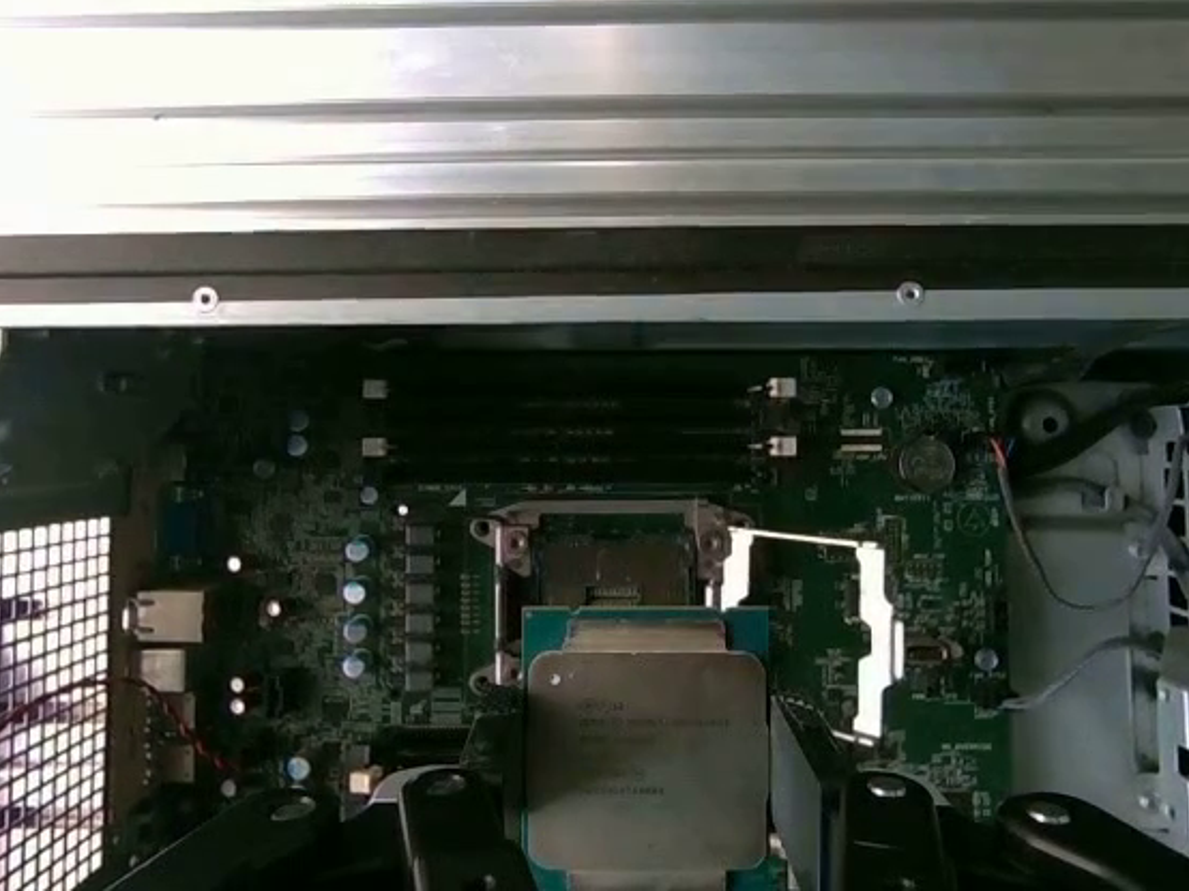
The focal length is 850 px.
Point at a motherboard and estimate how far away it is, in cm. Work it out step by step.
Pixel: (374, 505)
Opposite edges: (157, 566), (1003, 585)
Size in the image = sqrt((1003 - 157)^2 + (585 - 566)^2) = 846 px
Physical size ≈ 30.6 cm
Depth = focal length * physical size / size in the image = 850 * 30.6 / 846 = 30.7 cm
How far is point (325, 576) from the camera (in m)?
0.309
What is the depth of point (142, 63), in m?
0.345
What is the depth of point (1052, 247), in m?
0.163
